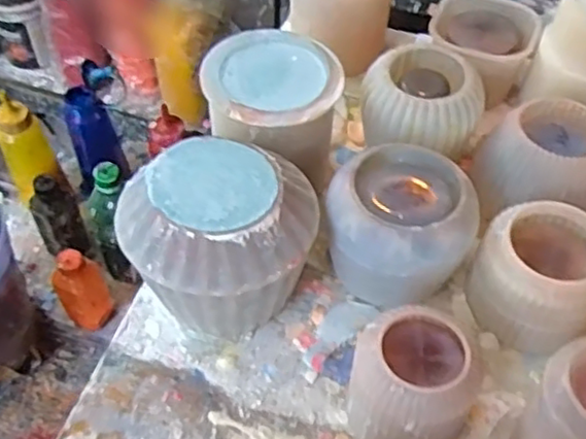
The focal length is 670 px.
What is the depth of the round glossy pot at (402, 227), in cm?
47.8
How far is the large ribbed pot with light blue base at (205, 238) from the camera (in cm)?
45.2
